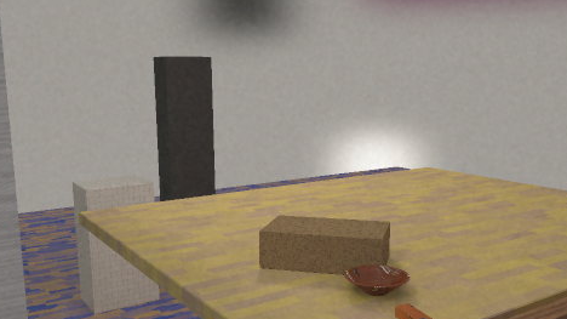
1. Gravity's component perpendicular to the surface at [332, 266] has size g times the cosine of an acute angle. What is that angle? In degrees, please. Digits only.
90
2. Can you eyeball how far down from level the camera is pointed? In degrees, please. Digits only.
8
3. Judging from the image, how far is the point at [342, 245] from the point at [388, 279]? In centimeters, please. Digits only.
9.2
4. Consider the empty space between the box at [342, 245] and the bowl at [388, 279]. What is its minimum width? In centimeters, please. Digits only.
1.2
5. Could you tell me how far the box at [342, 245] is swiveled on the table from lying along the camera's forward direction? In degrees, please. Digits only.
74
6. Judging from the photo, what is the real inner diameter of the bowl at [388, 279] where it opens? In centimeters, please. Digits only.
8.7
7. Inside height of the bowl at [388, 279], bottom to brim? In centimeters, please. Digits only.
2.1
